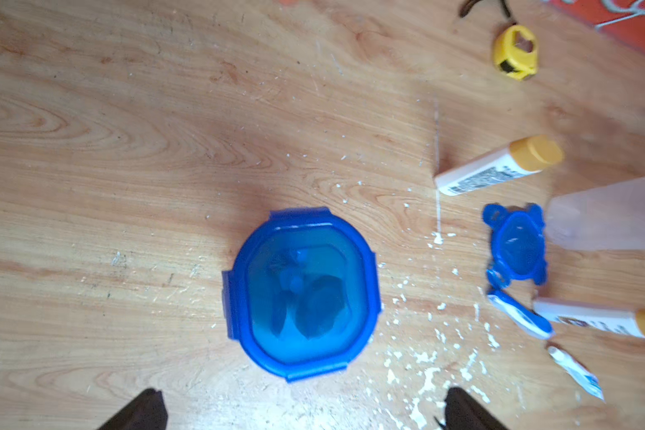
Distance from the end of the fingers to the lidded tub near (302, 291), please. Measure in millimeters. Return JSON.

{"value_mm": 63}

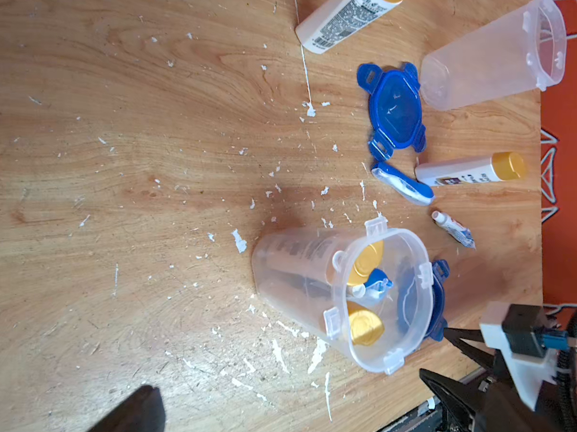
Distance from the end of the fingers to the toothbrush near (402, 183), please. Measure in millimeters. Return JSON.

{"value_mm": 317}

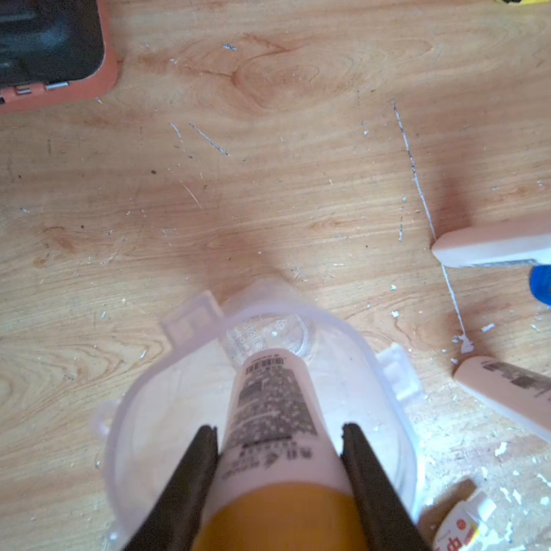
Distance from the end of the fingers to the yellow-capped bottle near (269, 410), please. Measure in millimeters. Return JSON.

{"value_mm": 15}

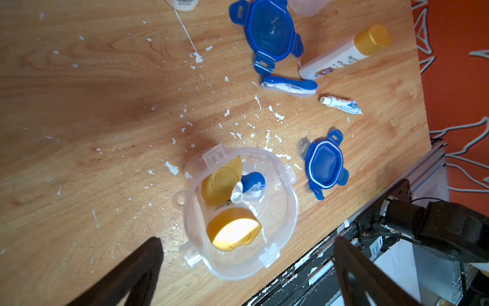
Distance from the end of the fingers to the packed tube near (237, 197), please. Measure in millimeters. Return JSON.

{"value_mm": 43}

